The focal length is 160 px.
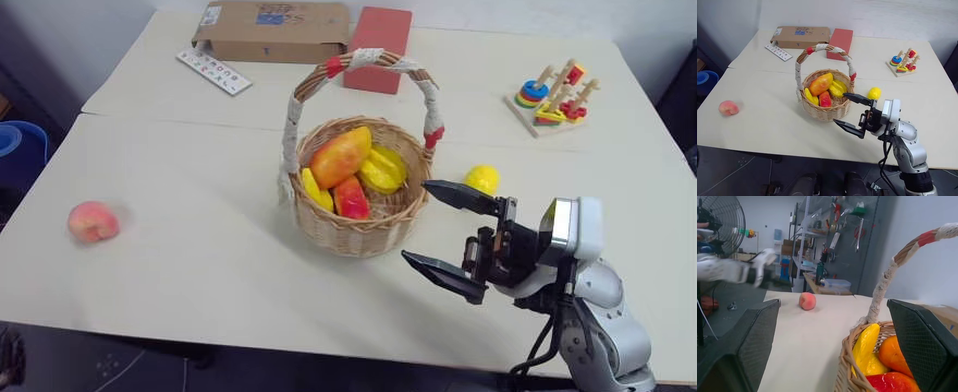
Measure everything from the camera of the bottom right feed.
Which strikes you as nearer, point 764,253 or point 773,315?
point 773,315

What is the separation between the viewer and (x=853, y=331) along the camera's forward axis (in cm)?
24.1

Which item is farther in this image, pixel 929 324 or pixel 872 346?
pixel 872 346

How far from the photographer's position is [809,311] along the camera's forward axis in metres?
0.568

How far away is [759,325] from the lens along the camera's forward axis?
0.070 m

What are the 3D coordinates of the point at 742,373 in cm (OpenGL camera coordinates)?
(-2.9, -2.9, -5.7)

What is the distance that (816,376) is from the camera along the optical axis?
285 millimetres

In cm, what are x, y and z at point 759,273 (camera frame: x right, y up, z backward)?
(-17.2, 5.3, -42.7)

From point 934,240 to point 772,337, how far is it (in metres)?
0.198

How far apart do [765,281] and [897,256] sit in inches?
13.81

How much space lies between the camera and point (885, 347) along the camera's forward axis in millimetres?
251

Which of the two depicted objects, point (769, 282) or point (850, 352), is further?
point (769, 282)

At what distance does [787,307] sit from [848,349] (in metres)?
0.419

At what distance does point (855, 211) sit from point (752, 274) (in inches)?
39.73

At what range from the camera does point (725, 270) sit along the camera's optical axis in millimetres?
390

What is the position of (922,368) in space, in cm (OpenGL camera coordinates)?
(4.1, -3.2, -6.7)

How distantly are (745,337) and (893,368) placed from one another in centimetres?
24.9

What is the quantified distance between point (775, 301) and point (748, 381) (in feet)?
0.146

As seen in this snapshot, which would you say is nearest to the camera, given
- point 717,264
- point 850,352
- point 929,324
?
point 929,324

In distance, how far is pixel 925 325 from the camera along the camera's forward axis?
0.067 meters

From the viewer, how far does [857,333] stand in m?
0.240

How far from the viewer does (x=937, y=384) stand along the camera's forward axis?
0.200 ft

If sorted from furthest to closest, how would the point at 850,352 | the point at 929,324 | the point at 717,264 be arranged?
1. the point at 717,264
2. the point at 850,352
3. the point at 929,324
